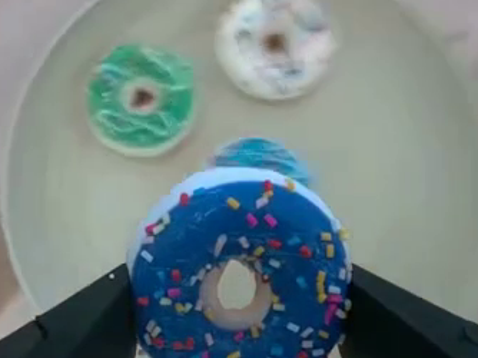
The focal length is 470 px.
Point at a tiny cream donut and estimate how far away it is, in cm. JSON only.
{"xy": [274, 36], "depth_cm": 19.3}
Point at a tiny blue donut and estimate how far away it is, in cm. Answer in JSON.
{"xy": [239, 215], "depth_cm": 8.9}
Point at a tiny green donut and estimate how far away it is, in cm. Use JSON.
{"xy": [140, 88], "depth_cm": 19.4}
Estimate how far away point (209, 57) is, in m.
0.205
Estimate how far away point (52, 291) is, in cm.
18.9
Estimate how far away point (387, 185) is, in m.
0.201
